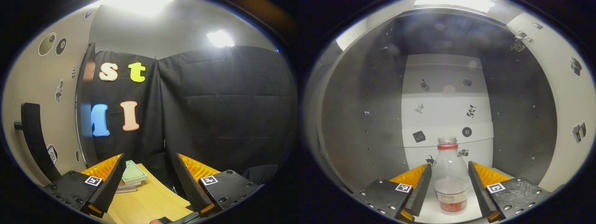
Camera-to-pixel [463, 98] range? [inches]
From the viewpoint of this photo, pixel [463, 98] is 15.5 inches away.
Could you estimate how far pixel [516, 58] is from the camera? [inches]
Pixel [516, 58] has a depth from the camera of 8.8 inches.
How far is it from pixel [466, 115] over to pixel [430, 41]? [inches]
A straight line from pixel [466, 115] to pixel [430, 41] would be 15.4 inches long.
